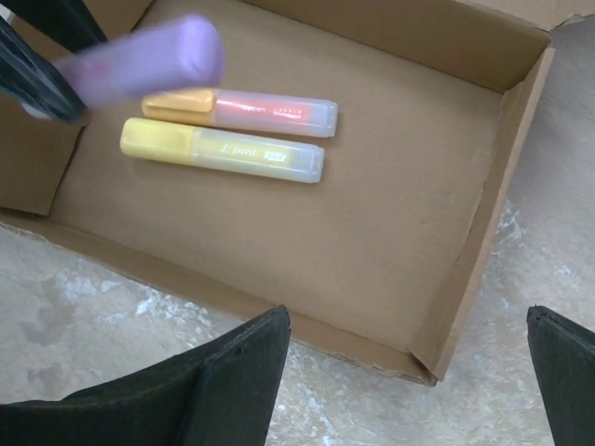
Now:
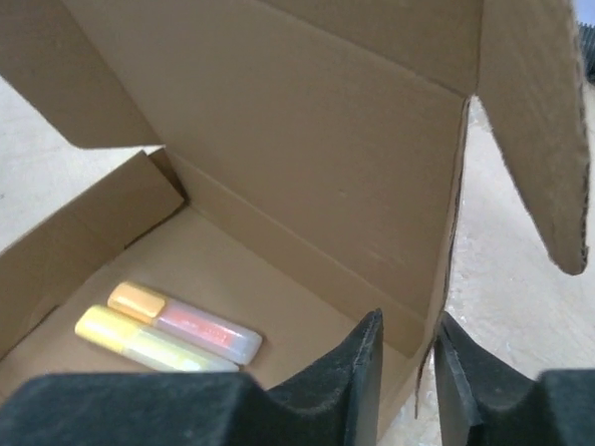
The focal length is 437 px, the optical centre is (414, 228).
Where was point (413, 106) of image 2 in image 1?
out of view
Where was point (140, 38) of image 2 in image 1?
out of view
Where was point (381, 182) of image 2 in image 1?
out of view
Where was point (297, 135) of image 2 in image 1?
out of view
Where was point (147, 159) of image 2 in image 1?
out of view
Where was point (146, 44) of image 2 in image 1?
out of view
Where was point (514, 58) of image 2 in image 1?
out of view
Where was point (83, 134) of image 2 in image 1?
out of view
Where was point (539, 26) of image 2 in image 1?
out of view
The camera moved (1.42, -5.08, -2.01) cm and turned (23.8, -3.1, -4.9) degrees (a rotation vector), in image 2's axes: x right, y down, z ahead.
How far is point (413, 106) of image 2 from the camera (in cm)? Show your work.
In image 1: out of view, so can't triangulate
Estimated depth ≈ 13.4 cm
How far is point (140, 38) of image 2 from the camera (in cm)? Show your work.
In image 1: out of view, so can't triangulate
Estimated depth ≈ 21.0 cm
